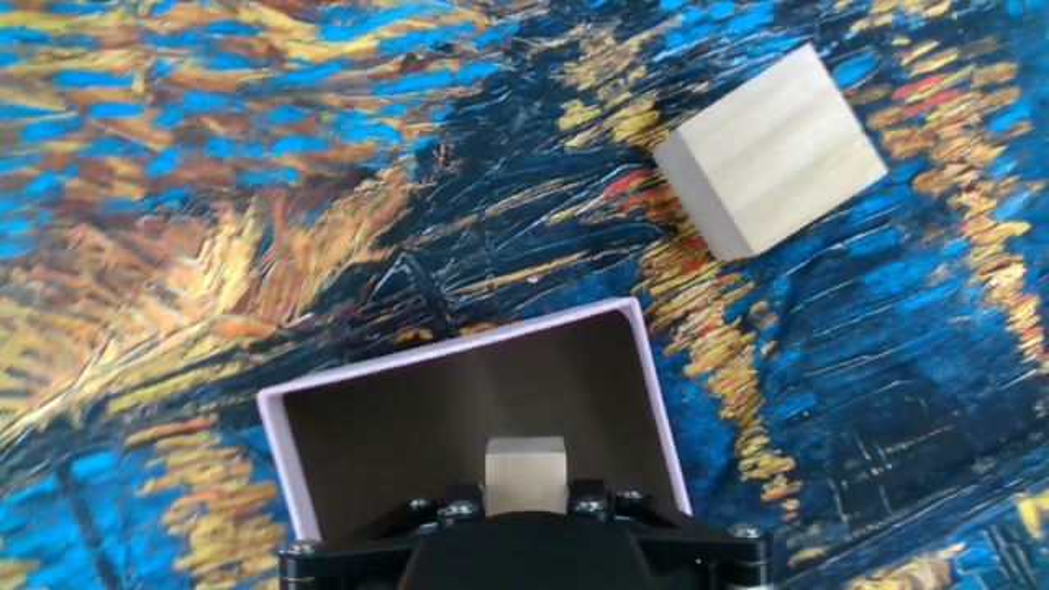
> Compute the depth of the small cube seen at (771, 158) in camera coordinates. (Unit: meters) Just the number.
0.289
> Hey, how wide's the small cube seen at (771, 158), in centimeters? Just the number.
7.6
